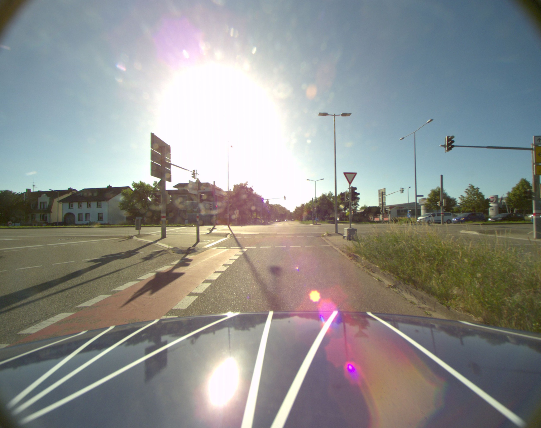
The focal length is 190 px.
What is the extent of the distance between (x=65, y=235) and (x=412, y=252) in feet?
78.8

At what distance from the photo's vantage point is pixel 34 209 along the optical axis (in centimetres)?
5042

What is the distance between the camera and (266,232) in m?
16.7

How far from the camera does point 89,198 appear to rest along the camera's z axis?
47.2 m

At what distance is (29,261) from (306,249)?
37.0 ft

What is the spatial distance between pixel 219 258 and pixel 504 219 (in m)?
38.8

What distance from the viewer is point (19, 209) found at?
47.5m

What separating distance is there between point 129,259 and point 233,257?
13.5 ft

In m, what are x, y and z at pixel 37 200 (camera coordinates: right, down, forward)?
(-63.11, -4.21, 51.16)

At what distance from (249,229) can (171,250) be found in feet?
35.7

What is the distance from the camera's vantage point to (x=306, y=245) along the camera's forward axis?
10.2m

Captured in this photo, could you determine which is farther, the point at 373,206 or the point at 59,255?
the point at 373,206

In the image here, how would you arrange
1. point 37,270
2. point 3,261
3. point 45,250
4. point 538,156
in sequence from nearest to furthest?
point 37,270
point 3,261
point 45,250
point 538,156

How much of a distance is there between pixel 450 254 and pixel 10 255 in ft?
54.6

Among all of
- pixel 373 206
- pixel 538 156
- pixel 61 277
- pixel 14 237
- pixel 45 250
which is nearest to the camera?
pixel 61 277

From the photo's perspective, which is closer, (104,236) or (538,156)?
(538,156)

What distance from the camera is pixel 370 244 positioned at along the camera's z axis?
21.2 ft

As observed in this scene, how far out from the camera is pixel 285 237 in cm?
1360

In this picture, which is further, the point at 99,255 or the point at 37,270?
the point at 99,255

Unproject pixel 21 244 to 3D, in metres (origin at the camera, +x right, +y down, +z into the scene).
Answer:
(-15.28, 1.73, 11.60)

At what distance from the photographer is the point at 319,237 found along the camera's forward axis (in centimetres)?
1322

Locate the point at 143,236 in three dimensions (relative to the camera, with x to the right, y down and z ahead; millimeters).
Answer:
(-9315, 1492, 13838)

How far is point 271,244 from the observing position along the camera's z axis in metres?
10.5
